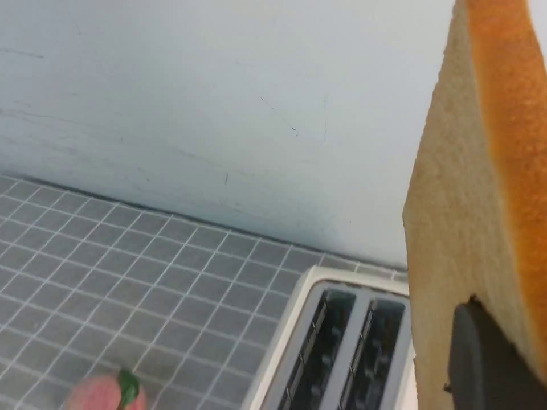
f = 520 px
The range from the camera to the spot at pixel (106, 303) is 27.0 in.
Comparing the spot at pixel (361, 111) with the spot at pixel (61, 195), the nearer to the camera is the spot at pixel (361, 111).
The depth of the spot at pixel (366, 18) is 16.5 in.
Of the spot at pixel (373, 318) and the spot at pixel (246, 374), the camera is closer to the spot at pixel (373, 318).
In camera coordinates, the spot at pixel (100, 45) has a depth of 22.5 in.
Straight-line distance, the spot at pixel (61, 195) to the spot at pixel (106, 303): 10.1 in.
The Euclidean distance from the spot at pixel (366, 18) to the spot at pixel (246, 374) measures 15.5 in.
